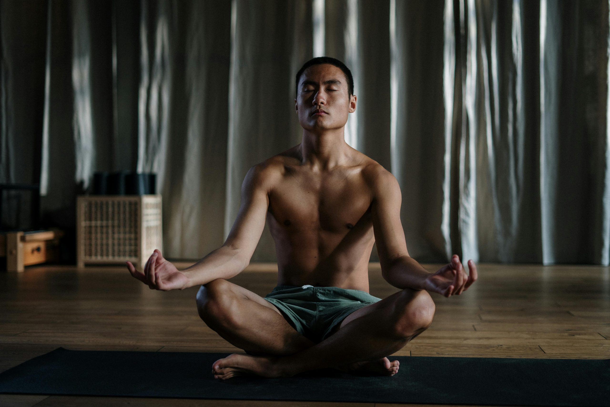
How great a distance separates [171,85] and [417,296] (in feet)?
10.3

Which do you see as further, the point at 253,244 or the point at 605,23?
the point at 605,23

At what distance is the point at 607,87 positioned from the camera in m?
3.58

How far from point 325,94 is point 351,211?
1.04ft

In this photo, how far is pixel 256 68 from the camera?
388 cm

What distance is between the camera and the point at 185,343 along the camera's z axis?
5.74ft

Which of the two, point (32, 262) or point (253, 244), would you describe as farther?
point (32, 262)

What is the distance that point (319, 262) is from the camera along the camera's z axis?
152cm

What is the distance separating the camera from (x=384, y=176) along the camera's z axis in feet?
4.94

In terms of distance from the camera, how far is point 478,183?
3760 millimetres

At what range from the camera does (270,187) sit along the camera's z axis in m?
1.52

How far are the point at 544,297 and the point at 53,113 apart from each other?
3385 millimetres

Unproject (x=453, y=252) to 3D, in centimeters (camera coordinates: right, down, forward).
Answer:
(100, 33, 376)

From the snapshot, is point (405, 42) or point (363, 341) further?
point (405, 42)

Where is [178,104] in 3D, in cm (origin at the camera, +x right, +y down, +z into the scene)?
(-89, -70, 394)

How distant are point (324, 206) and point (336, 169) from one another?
113mm

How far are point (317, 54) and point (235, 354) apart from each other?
9.48 feet

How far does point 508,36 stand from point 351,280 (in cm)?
277

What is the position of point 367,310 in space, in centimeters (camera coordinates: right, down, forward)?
(15, 25, 132)

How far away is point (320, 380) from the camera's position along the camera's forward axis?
4.37 ft

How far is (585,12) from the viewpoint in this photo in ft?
11.8
